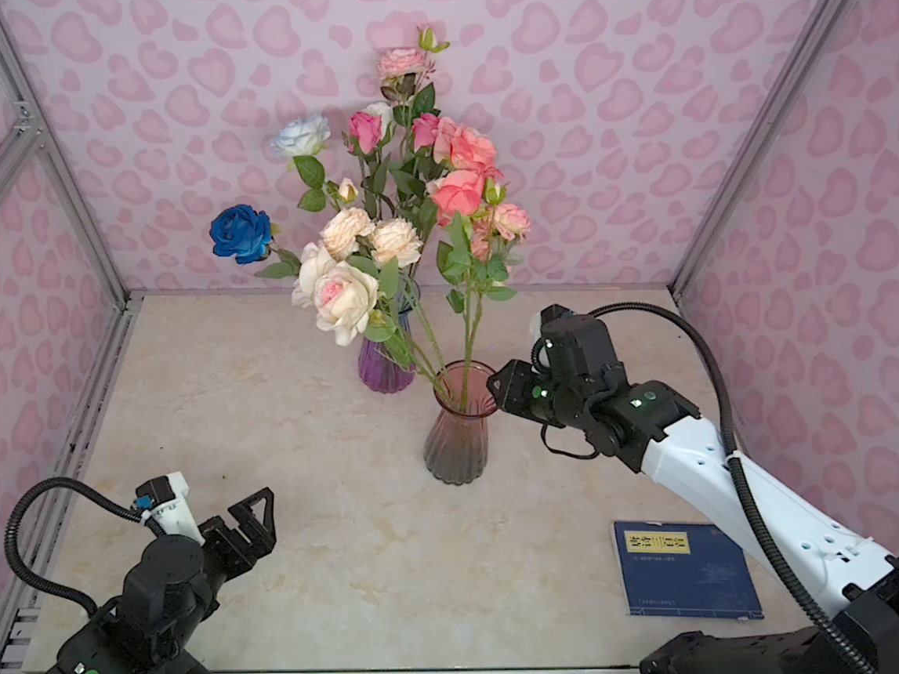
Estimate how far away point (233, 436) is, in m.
1.022
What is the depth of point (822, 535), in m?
0.448
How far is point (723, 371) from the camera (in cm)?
113.7
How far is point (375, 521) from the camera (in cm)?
91.7
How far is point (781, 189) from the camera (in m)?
0.972
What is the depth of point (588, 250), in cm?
120.1
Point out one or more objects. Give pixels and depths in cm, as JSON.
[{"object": "hot pink rose", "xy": [423, 128], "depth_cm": 82.8}]
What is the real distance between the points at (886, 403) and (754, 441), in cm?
28.1
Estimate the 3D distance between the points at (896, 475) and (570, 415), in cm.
49.9
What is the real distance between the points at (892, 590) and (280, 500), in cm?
74.1
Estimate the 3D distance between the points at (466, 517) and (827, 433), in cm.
56.2
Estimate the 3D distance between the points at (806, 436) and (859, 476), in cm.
10.4
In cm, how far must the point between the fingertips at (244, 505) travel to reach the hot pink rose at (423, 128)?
56.8
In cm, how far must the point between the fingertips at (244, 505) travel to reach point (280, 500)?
19.8
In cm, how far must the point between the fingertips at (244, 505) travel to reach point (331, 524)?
20.2
